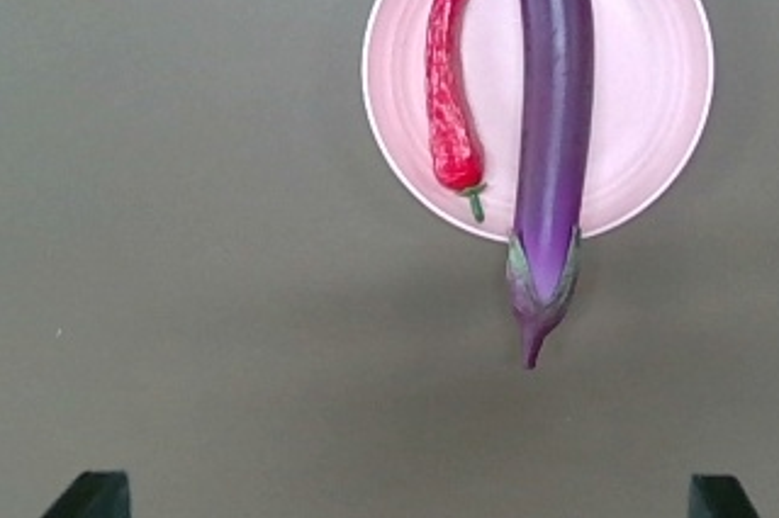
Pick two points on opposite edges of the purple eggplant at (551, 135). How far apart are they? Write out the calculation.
Real size: about 3.6 cm
Edge pixels: (521, 135), (586, 137)
Apparent size = sqrt((586 - 521)^2 + (137 - 135)^2) = 65 px
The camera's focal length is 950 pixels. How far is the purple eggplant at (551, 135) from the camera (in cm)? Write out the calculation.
Depth = focal length * real size / apparent size = 950 * 3.6 / 65 = 52.6 cm
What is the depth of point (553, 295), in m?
0.52
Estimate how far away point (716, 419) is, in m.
0.57
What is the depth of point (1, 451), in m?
0.59
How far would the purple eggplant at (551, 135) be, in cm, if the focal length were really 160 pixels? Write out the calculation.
Depth = focal length * real size / apparent size = 160 * 3.6 / 65 = 8.9 cm
